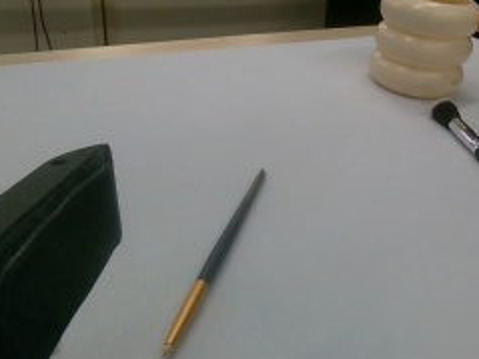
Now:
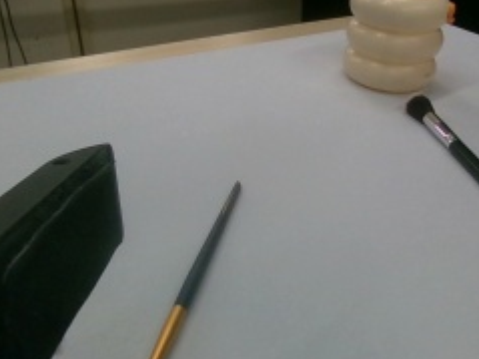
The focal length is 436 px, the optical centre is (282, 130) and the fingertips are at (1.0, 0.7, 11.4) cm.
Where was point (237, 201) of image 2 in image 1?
[261, 188]
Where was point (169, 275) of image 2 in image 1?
[187, 257]
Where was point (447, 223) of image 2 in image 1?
[471, 225]
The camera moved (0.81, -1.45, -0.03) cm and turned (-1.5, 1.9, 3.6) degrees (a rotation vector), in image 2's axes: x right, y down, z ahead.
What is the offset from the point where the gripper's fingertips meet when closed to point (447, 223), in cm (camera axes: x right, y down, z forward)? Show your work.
In image 1: (471, 225)
Lens distortion: small
Without the rotation = (471, 225) rotated by (1.5, -1.9, -3.6) degrees = (458, 201)
Disparity in y = 201 - 223 = -22 px
Pixels from centre = 201 - 130 = 71 px
Depth = (focal length * move down - pixels from centre * move ahead) / disparity = (436 * (-1.45) - 71 * (-0.03)) / (-22) = (-632.2 - (-2.13)) / (-22) = -630.07 / (-22) = 28.6 cm
Right of the camera = (x - centre x) * depth / focal length = (447 - 282) * 28.6 / 436 = 10.8 cm
Down from the camera = (y - centre y) * depth / focal length = (223 - 130) * 28.6 / 436 = 6.1 cm
Offset = (right, down, depth) - fingertips = (10.8, 6.1, 28.6) - (1.0, 0.7, 11.4) = (9.8, 5.4, 17.2) cm
Is that point where the fingertips would close? no
